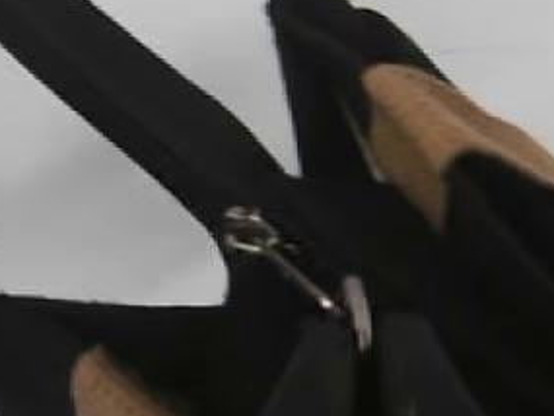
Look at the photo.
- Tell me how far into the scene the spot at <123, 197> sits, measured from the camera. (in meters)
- 0.397 m
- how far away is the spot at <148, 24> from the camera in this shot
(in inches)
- 17.2 in
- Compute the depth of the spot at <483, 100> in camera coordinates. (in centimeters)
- 35.8 cm
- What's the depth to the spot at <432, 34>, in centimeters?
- 37.8 cm
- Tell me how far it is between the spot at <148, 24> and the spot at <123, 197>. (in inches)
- 3.4 in
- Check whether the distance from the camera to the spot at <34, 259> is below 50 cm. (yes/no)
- yes
